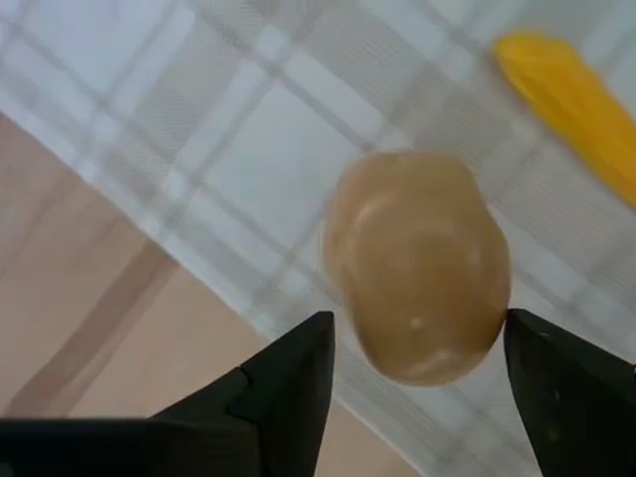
1. Along the gripper frame's vertical axis, how far is the tan potato near column 417, row 266 from where the gripper points (cm)?
2.0 centimeters up
